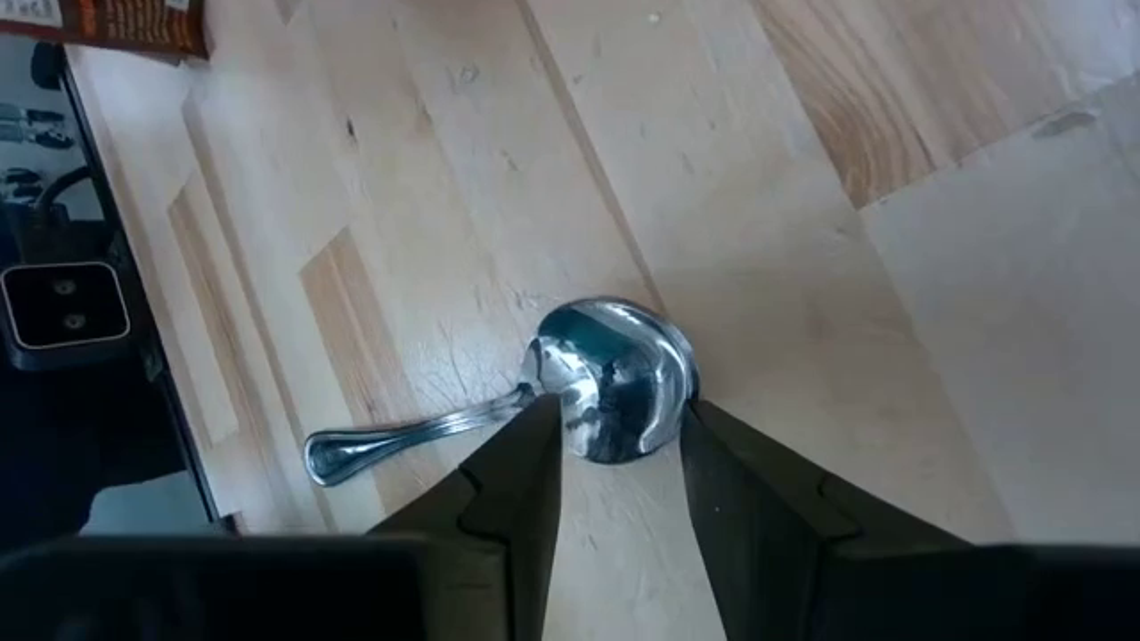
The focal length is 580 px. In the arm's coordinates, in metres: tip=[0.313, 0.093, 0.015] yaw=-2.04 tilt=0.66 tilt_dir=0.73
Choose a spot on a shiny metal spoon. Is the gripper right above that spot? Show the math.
Shiny metal spoon: at (608, 358)
Spot straight below the gripper: (667, 401)
Offset right in the image ≈ -0.013 m
Offset up in the image ≈ 0.008 m
Image right, in the arm's axes = (cos(yaw), sin(yaw)) = (cos(-2.04), sin(-2.04)) = (-0.452, -0.892)
Image up, in the arm's axes = (-sin(yaw), cos(yaw)) = (0.892, -0.452)
Move = offset right * image right + offset up * image up = -0.013 * (-0.452, -0.892) + 0.008 * (0.892, -0.452) = (0.013, 0.008) m
Goal = tip + move = (0.313, 0.093) + (0.013, 0.008) = (0.326, 0.101) m
Distance to move = sqrt(0.013^2 + 0.008^2) = 0.015 m
Lined up (within 0.02 m)? 0.015 < 0.02, so yes
